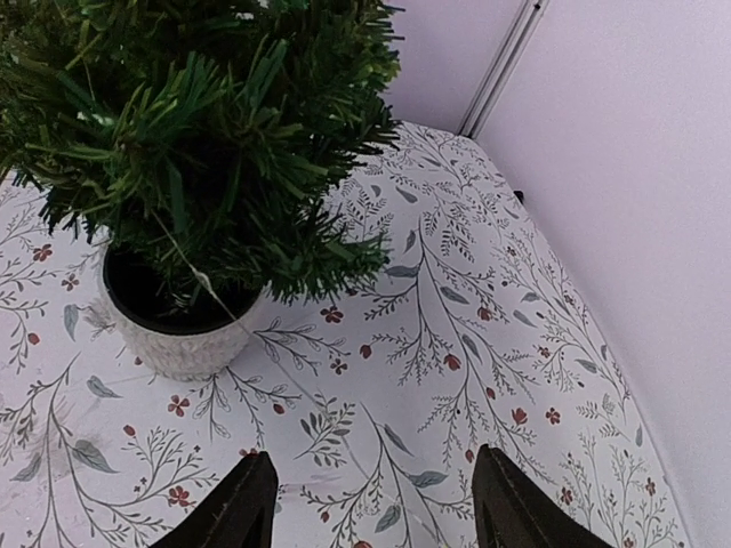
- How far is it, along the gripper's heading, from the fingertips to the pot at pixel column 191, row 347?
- The pot at pixel column 191, row 347 is 9.0 cm ahead.
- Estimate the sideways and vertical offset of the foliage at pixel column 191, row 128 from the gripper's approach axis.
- You'd move 3.9 cm left and 8.3 cm up.
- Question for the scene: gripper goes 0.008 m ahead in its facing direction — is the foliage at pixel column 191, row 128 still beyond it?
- yep
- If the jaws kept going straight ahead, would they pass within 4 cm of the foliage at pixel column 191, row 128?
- nope
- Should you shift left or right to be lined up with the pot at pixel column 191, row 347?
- For the pot at pixel column 191, row 347, it's left.
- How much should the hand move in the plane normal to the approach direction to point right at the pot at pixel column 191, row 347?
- The gripper should go 9.2 cm left and 2.7 cm down.
